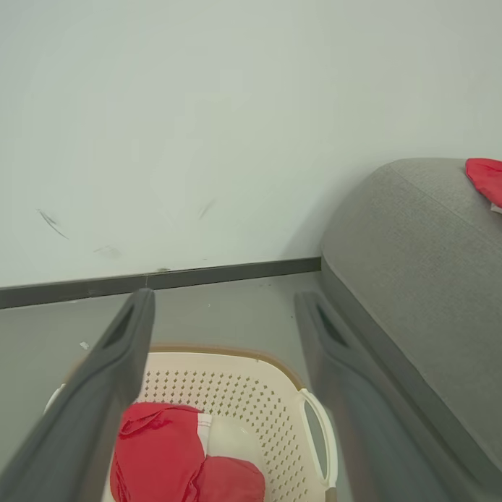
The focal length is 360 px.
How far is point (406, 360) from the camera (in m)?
0.575
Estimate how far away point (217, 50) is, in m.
0.461
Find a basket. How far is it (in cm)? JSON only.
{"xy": [233, 382], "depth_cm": 48.5}
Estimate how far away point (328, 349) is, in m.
0.080
